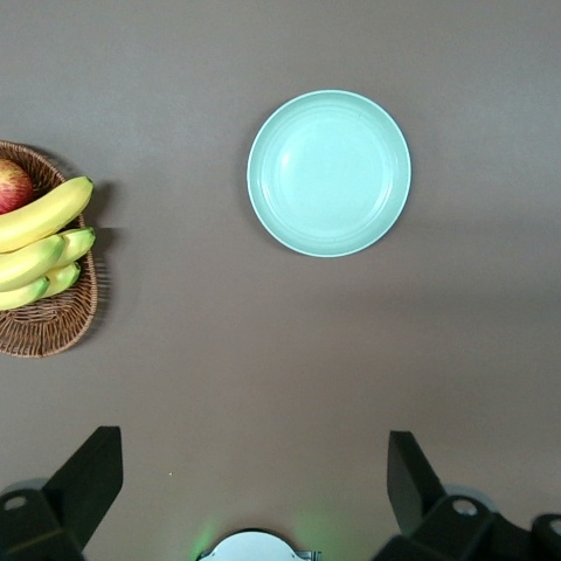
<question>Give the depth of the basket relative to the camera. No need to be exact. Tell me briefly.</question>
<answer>It's roughly 61 centimeters from the lens.</answer>
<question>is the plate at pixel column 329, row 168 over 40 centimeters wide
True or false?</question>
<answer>false</answer>
